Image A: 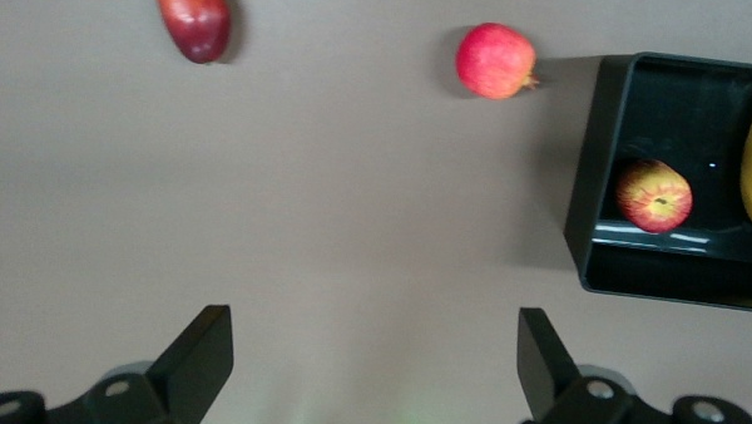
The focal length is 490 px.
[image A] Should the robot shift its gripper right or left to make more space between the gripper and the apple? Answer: Left.
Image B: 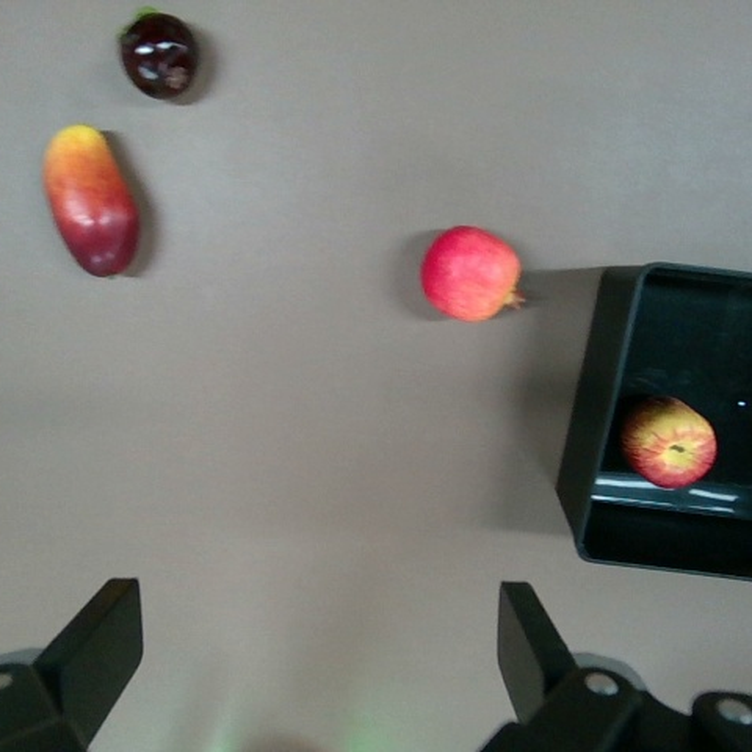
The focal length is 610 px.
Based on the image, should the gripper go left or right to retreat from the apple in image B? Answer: Left.
